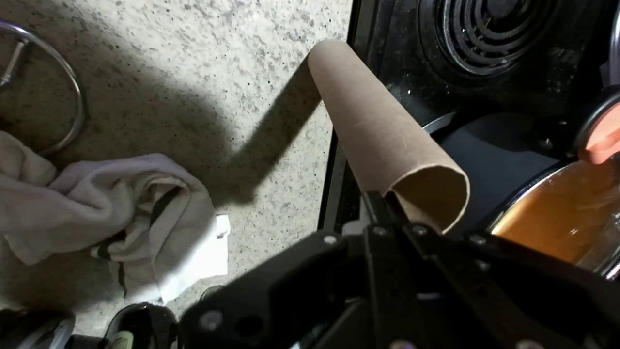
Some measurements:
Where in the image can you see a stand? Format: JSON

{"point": [79, 104]}

